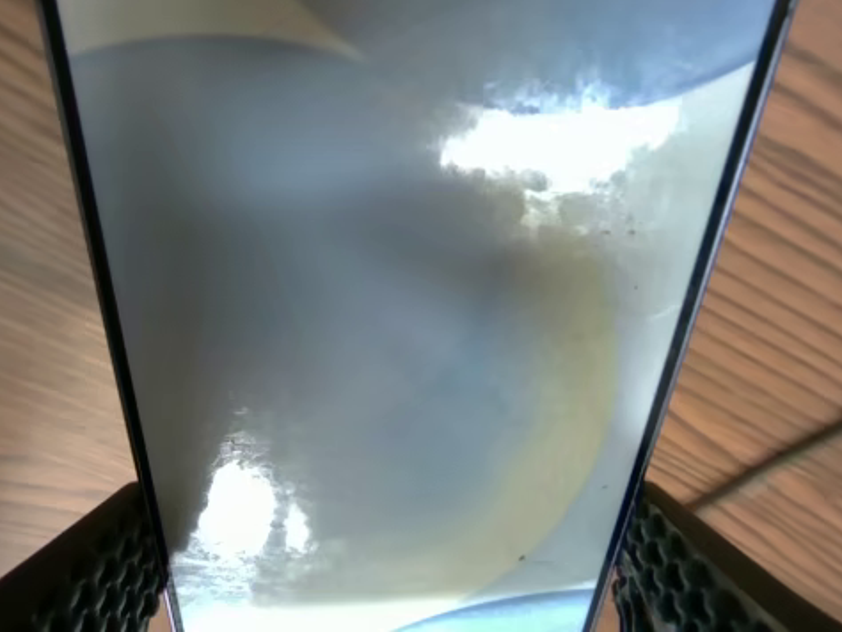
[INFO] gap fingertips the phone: 5.7 cm
